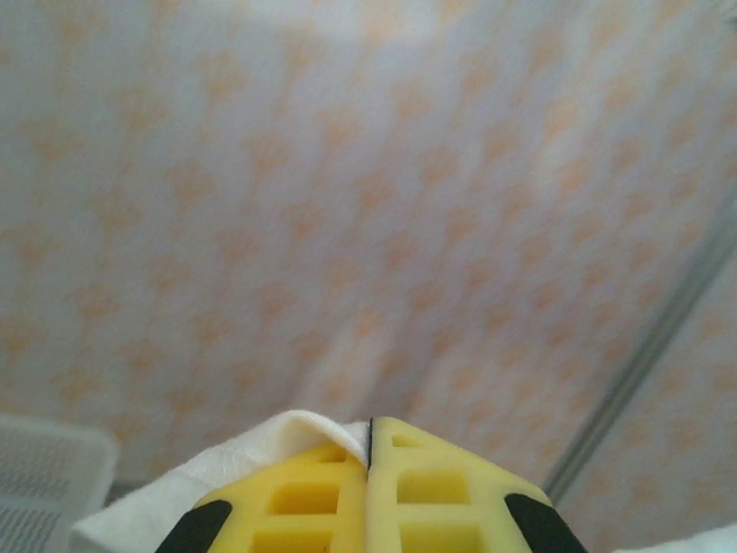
- Which of the spot at pixel (250,36) and the spot at pixel (724,141) is the camera farther from? Answer in a sentence.
- The spot at pixel (724,141) lies farther out.
- Which of the spot at pixel (270,44) and the spot at pixel (67,362) is the camera farther from? Answer in a sentence.
- The spot at pixel (67,362) lies farther out.
- Which of the spot at pixel (476,346) and the spot at pixel (298,242) is the camera farther from? Answer in a sentence.
- The spot at pixel (476,346) lies farther out.
- Using depth, how far is the spot at pixel (270,44) from the spot at pixel (250,36) (millimetres)? Tell me briefly.
- Around 22 millimetres, point to point.
